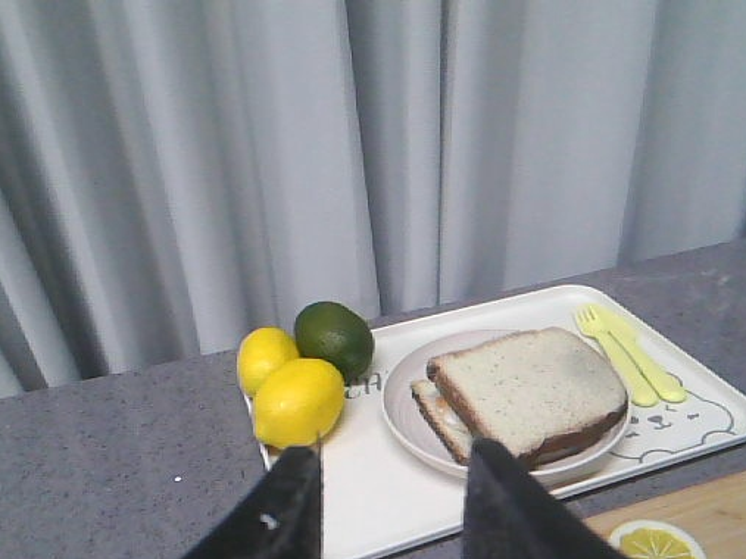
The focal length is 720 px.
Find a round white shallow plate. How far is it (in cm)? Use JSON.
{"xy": [409, 427], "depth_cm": 58.9}
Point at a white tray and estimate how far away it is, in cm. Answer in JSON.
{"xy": [390, 503], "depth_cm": 51.8}
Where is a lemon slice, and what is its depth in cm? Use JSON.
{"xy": [661, 547], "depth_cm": 44.7}
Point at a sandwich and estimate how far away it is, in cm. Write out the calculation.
Position in the image: (540, 393)
Edges: (431, 428), (616, 372)
Size in pixels = √((616 − 431)² + (428 − 372)²) = 193 px
Real size ≈ 15.3 cm
Distance = focal length × real size ÷ size in pixels = 720 × 15.3 ÷ 193 = 57.1 cm
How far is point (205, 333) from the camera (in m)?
0.72
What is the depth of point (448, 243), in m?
0.75
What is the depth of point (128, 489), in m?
0.55
